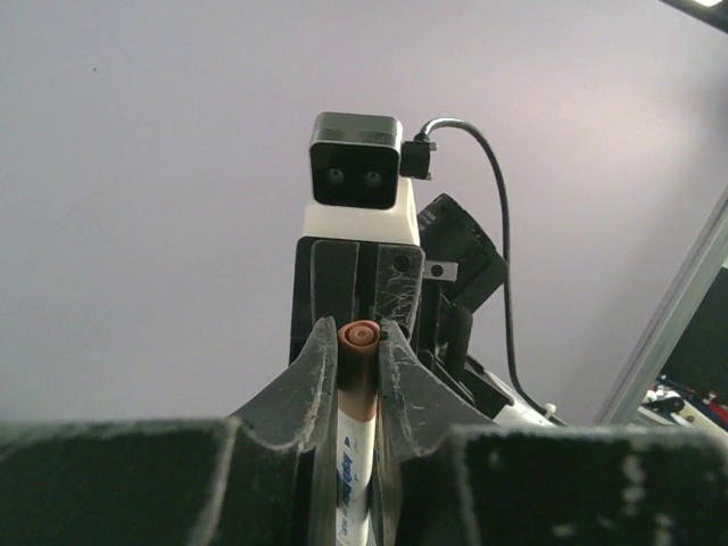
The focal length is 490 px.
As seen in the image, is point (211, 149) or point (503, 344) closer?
point (211, 149)

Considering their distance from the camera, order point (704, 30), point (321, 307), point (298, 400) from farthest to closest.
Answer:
point (704, 30) > point (321, 307) > point (298, 400)

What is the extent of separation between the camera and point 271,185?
25.96 inches

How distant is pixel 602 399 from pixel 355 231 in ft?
2.09

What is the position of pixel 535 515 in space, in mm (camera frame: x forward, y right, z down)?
(30, 11, 15)

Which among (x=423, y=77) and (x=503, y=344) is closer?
(x=423, y=77)

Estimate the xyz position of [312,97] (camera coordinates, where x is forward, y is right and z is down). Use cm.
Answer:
(63.5, -6.7, -22.8)

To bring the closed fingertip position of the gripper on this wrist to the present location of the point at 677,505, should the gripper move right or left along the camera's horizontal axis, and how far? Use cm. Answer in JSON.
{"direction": "right", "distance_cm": 2.1}

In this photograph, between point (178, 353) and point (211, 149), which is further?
point (178, 353)

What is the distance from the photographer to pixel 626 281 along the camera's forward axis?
0.68 m

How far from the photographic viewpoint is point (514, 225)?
0.66m

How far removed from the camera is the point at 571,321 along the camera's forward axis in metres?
0.69

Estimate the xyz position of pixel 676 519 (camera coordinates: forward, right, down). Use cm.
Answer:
(3.0, 2.0, 1.5)

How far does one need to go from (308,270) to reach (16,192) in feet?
2.11

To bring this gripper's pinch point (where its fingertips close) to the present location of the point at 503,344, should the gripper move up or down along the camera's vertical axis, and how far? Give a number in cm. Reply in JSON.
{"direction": "down", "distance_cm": 8.3}

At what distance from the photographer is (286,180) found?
657 mm

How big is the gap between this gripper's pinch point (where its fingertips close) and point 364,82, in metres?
0.55

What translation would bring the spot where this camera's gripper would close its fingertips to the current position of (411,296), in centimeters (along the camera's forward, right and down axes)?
(6.0, 2.1, -0.8)

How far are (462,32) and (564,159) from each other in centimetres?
21.1

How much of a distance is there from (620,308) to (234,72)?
615 millimetres

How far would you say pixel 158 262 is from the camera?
68.3cm

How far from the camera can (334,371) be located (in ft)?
0.35

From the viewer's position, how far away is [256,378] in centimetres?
71.4

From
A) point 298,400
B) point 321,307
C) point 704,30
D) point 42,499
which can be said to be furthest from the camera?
point 704,30

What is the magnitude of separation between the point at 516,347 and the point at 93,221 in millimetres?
618

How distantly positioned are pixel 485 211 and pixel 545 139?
0.12 metres

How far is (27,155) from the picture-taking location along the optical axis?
2.154 feet
